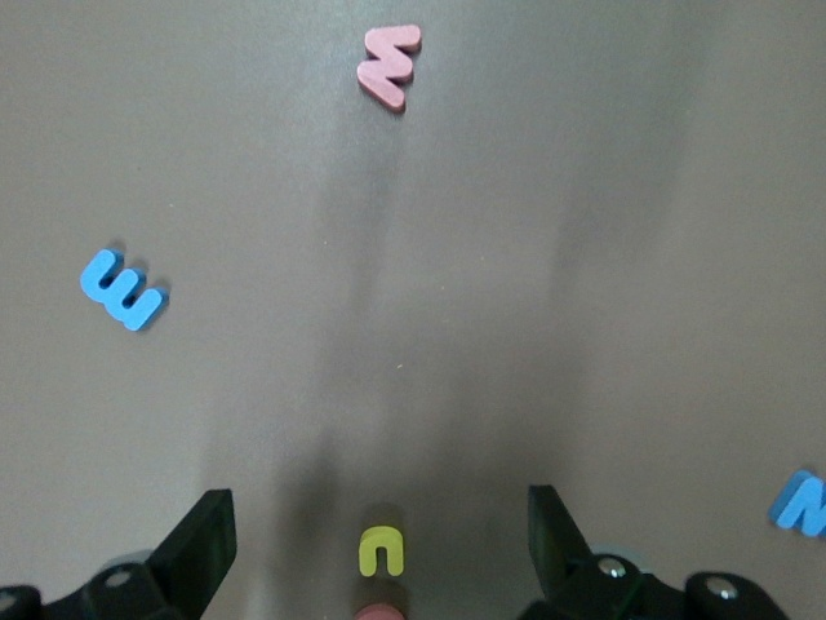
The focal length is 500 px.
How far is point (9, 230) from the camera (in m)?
0.238
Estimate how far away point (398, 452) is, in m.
0.258
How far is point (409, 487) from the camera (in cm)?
26.1
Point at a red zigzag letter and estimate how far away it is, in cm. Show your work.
Location: (394, 65)
Edge pixels: (378, 98), (396, 26)
Size in pixels = √((396 - 378)² + (98 - 26)²) = 74 px
True size ≈ 3.2 cm
Distance from the camera = focal length · true size / size in pixels = 500 · 3.2 / 74 = 21.6 cm
